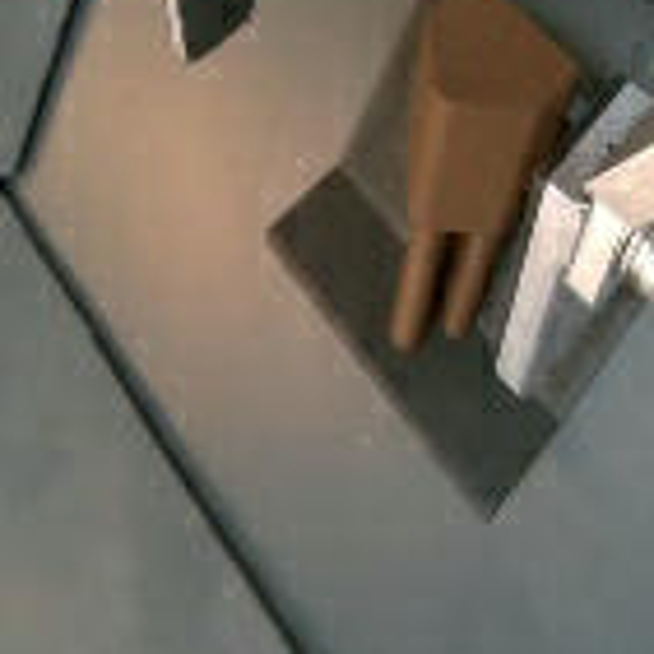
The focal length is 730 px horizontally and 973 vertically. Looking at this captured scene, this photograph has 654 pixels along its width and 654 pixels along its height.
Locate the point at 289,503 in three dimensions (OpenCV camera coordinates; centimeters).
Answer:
(-1.8, 6.3, 34.5)

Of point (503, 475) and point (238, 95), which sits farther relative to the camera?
point (238, 95)

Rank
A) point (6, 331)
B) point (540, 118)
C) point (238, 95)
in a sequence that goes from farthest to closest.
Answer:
point (6, 331) > point (238, 95) > point (540, 118)

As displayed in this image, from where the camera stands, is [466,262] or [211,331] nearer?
[466,262]

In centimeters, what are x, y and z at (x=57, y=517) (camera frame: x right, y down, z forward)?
(-13.4, 7.1, 36.1)

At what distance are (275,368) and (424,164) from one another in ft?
0.503

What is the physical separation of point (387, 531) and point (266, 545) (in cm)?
6.7

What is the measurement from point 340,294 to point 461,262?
5.1cm

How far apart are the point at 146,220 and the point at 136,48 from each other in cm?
6.6

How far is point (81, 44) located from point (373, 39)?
17.8 centimetres

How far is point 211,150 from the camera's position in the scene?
34.8cm

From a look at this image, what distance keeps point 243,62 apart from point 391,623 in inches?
7.98

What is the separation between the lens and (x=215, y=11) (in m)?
0.161

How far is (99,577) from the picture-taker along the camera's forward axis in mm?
351

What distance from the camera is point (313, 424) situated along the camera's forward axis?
334 mm

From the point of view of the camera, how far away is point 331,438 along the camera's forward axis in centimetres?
33.0

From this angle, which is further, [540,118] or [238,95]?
[238,95]

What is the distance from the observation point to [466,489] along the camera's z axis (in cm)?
25.8

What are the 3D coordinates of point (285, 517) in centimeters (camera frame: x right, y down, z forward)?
(-2.0, 6.8, 34.7)

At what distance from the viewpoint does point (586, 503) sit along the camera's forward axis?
0.897ft

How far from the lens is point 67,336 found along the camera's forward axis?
394 millimetres

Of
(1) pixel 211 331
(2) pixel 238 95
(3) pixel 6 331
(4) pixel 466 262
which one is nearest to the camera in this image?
(4) pixel 466 262

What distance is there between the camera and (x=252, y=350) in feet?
1.140
